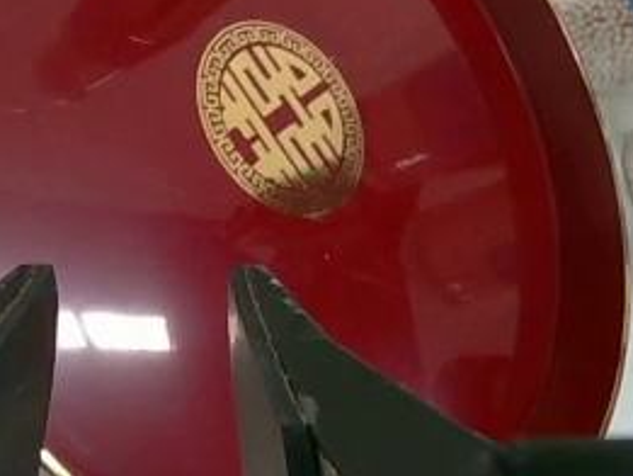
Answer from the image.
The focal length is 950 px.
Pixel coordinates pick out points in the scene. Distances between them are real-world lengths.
The distance of pixel (73, 462) from pixel (6, 105) is about 10 cm.
distance from pixel (498, 42) to pixel (178, 154) is roughly 19 cm
Comparing pixel (583, 336) and pixel (178, 154), the smaller distance from the camera belongs to pixel (178, 154).
Depth comparison of pixel (6, 105) and pixel (498, 42): the farther is pixel (498, 42).
The 3D distance between pixel (583, 336) and pixel (406, 231) comes to 9 cm.
Pixel (406, 231) has a depth from the camera of 34 cm.
Pixel (73, 462) lies at roughly 23 cm from the camera.
